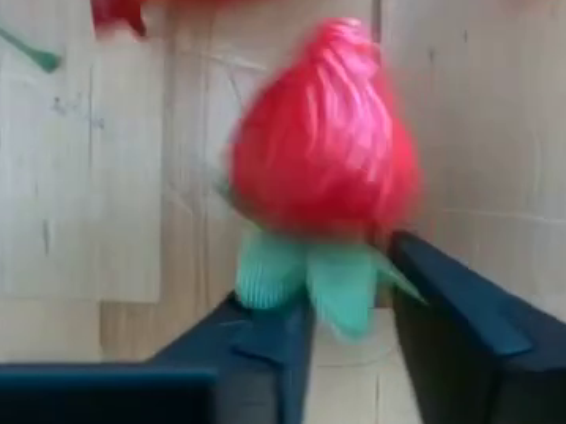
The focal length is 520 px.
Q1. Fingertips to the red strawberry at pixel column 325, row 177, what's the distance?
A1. 2.6 cm.

